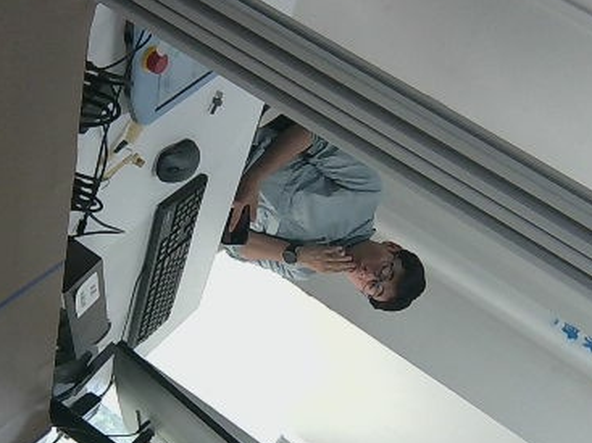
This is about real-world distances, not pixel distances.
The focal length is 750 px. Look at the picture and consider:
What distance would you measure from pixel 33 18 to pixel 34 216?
23.8 centimetres

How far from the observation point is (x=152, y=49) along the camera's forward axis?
946 mm

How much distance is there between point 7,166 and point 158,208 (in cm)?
64.1

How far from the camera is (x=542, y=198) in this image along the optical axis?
0.523 m

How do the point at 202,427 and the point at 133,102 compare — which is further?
the point at 202,427

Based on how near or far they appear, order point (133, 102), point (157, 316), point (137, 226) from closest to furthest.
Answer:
1. point (133, 102)
2. point (137, 226)
3. point (157, 316)

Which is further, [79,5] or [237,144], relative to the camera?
[237,144]

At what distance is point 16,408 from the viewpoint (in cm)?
101.6

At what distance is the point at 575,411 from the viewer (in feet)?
7.966

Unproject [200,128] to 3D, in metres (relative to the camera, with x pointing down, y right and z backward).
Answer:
(-0.160, -0.164, -1.302)

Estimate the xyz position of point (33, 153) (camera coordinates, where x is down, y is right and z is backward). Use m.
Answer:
(-0.065, -0.254, -0.719)

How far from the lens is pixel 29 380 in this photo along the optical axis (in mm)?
1002

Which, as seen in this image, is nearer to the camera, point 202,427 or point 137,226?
point 202,427

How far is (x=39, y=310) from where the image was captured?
2.982ft

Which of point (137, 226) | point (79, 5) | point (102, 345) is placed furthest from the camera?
point (102, 345)

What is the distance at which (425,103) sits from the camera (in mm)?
544

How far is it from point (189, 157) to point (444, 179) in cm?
77.3

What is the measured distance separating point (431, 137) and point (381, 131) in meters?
0.036

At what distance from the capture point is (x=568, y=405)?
243.8 cm

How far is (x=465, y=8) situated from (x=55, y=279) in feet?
6.434

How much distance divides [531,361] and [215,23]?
2189 millimetres

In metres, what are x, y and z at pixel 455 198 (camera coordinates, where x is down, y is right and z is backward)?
(-0.016, 0.116, -0.559)

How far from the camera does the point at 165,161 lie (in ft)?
4.006
